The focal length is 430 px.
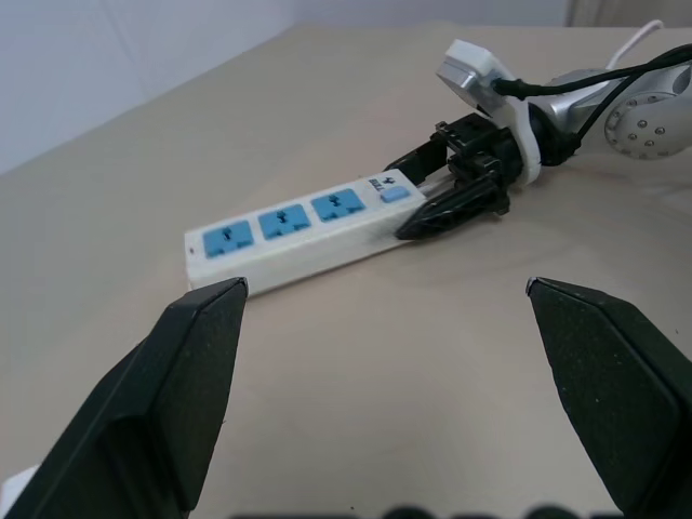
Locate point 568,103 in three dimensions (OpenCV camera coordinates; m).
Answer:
(0.157, -0.113, 0.299)

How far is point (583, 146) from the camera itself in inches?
12.30

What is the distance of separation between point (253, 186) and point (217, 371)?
34.6 cm

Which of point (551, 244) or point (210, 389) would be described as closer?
point (210, 389)

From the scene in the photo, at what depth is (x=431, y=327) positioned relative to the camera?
0.833 feet

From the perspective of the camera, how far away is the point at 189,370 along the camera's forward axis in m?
0.07

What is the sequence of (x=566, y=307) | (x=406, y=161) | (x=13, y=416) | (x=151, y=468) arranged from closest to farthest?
(x=151, y=468), (x=566, y=307), (x=13, y=416), (x=406, y=161)

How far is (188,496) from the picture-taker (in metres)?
0.07

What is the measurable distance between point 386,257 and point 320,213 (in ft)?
0.18

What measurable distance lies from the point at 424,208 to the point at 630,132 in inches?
5.84

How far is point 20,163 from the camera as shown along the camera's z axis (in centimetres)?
53.7

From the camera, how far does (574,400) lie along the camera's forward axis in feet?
0.28

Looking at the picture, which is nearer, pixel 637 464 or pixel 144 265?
pixel 637 464

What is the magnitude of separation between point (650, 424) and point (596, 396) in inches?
0.56

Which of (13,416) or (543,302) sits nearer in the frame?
(543,302)

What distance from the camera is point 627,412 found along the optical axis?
6.8 cm

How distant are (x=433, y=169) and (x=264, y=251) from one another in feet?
0.50

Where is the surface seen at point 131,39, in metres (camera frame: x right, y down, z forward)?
(-0.303, -0.314, 0.592)

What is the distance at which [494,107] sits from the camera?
28.5cm

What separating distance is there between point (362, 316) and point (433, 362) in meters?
0.05

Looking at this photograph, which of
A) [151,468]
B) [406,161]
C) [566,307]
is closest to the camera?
[151,468]

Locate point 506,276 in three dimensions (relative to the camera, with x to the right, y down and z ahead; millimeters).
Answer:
(103, 9, 275)

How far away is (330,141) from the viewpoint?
0.45 m
